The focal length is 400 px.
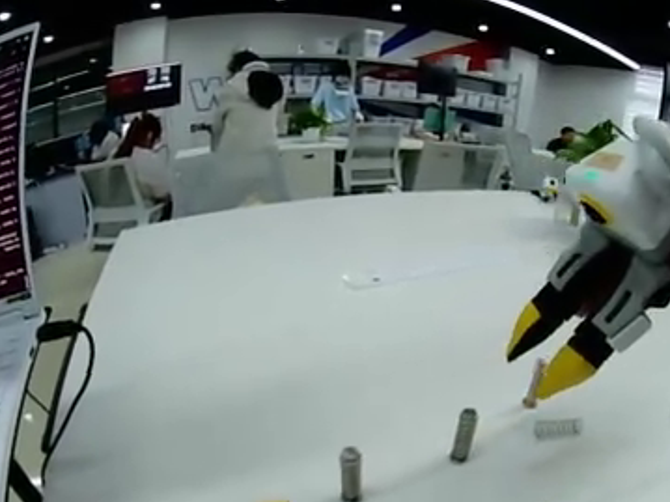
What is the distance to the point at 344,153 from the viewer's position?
3.228 m

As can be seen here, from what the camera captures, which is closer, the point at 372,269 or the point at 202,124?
the point at 372,269

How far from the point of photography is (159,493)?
0.270m

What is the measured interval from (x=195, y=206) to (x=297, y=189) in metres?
1.898

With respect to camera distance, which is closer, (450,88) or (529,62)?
(450,88)

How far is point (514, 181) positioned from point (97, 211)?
236.6 cm

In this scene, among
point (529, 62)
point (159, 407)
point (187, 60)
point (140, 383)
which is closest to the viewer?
point (159, 407)

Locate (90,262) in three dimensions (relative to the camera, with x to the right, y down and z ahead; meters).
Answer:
(-1.522, -0.016, 2.112)

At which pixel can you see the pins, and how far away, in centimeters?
(353, 473), 24.7 centimeters

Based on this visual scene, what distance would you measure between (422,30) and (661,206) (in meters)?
6.728

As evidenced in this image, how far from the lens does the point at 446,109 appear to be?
416.0cm

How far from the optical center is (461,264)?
721 mm

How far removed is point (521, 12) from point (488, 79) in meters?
1.784

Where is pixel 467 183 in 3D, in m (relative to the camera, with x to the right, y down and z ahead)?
(1.152, -0.632, 3.376)

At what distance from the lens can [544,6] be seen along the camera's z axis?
4.047 meters

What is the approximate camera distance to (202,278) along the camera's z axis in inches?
26.91

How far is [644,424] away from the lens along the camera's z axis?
297 millimetres

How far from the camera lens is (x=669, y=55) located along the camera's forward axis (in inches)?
150.29
